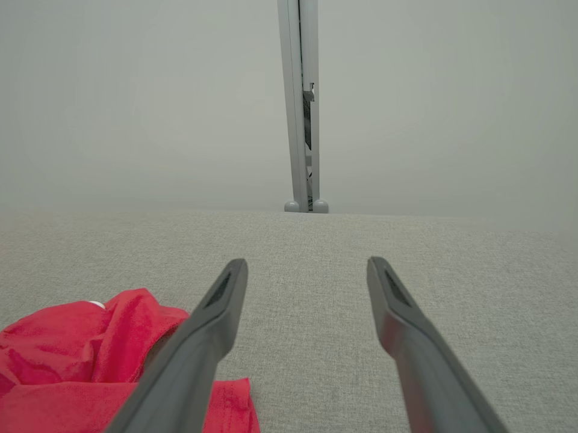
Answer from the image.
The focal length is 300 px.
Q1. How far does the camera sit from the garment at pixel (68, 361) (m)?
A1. Roughly 0.18 m from the viewpoint.

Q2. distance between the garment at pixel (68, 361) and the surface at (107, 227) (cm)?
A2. Close to 29 cm.

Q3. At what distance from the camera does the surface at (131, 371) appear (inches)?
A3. Approximately 8 in.

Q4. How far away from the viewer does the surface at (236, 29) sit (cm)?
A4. It's 55 cm away.

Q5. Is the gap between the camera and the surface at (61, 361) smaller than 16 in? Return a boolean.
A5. True

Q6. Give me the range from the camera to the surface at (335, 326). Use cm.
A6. 26 cm.

